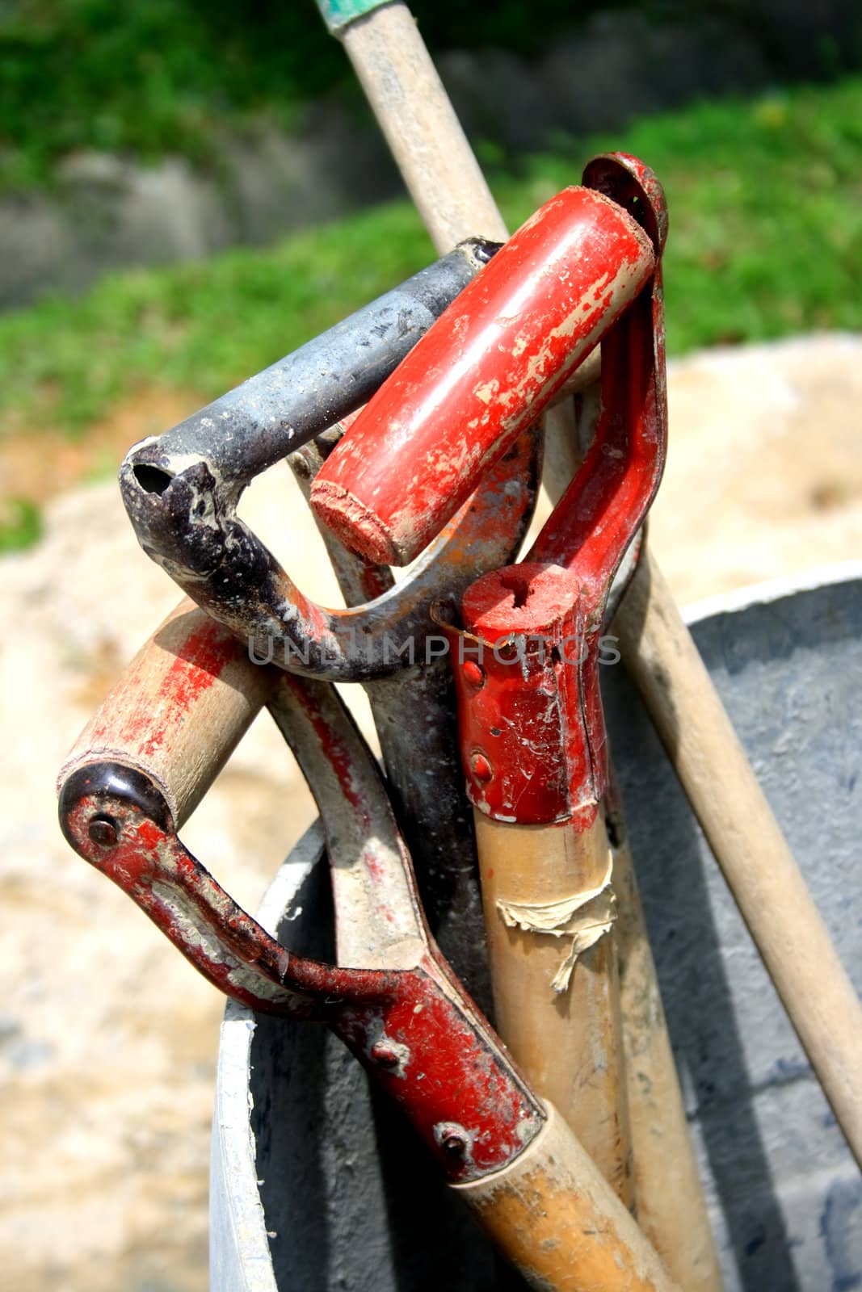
Q1. i need the depth for the rusty metal bracket at <569, 578>
A1. About 54.9 cm.

Q2. Which is further off, the wooden tool shaft at <540, 982> or the red painted grip?
A2. The wooden tool shaft.

Q3. I need the length of the red painted grip.
A3. About 10.7 cm.

Q4. the wooden tool shaft at <540, 982> broader than 7 cm
Return a boolean.
A4. False

Q5. Measure the rusty metal bracket at <569, 578> for me, longest side.
A5. About 17.6 cm.

